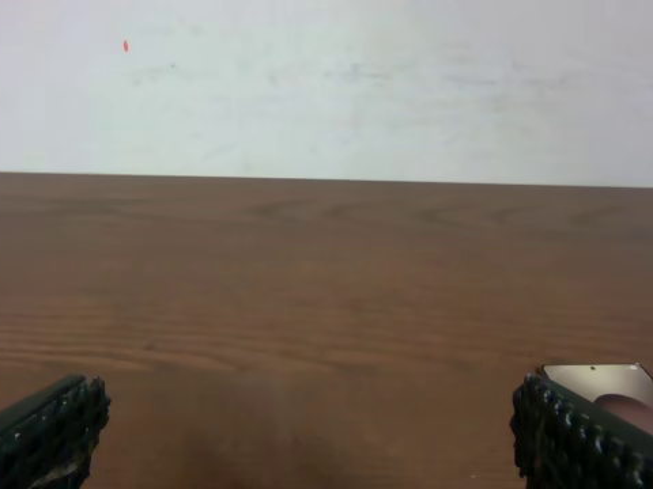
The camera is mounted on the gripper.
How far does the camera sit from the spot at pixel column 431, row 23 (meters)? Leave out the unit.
0.530
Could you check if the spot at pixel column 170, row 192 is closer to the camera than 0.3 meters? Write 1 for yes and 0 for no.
0
